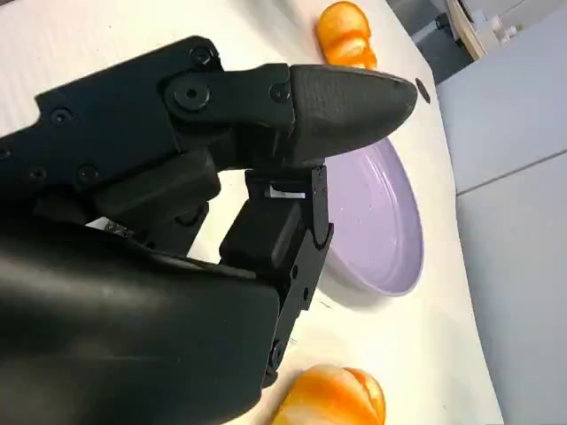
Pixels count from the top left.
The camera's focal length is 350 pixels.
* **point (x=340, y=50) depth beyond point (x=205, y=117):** 31.0cm
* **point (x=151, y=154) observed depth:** 6.6cm
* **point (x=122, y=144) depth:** 6.5cm
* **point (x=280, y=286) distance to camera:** 9.4cm
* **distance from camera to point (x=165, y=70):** 6.9cm
